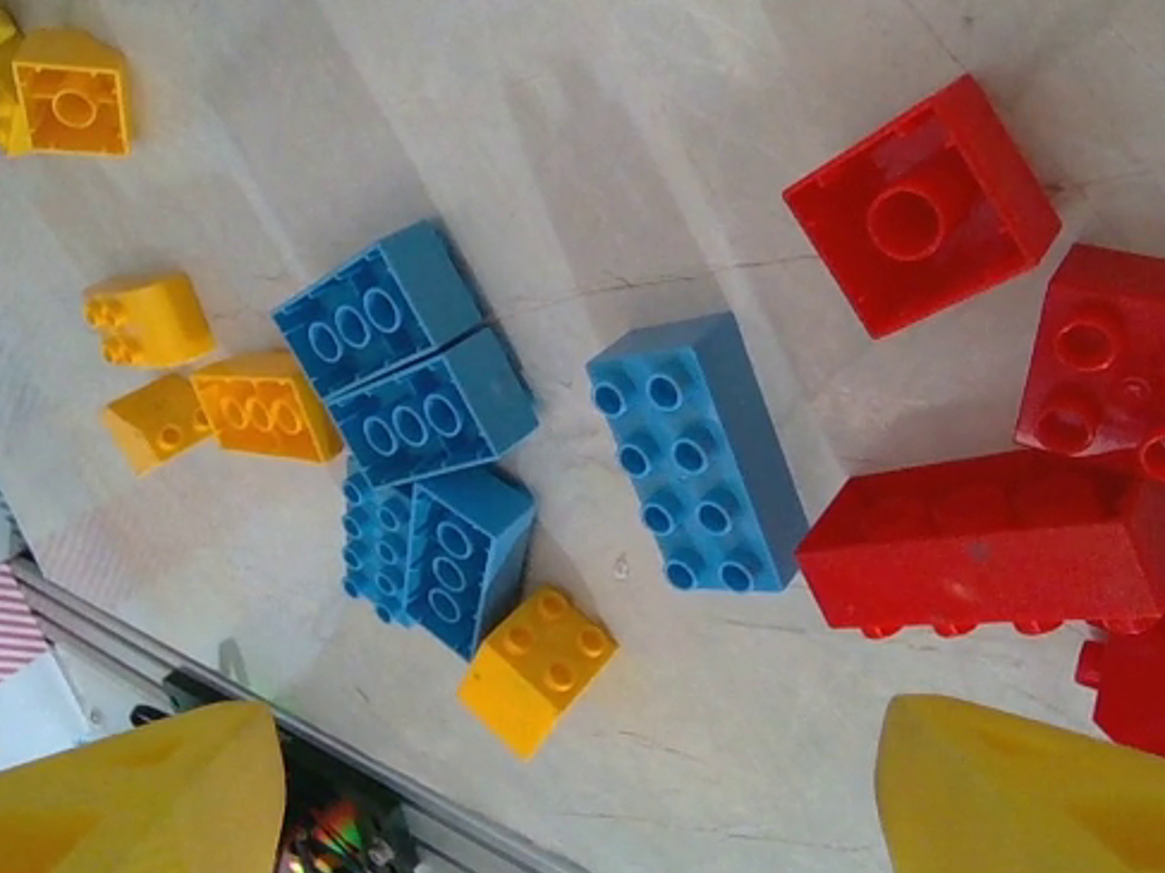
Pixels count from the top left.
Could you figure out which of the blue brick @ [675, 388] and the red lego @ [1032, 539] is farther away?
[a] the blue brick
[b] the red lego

a

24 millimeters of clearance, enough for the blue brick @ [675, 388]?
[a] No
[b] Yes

a

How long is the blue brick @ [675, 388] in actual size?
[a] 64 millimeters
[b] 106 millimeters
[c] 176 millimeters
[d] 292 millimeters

a

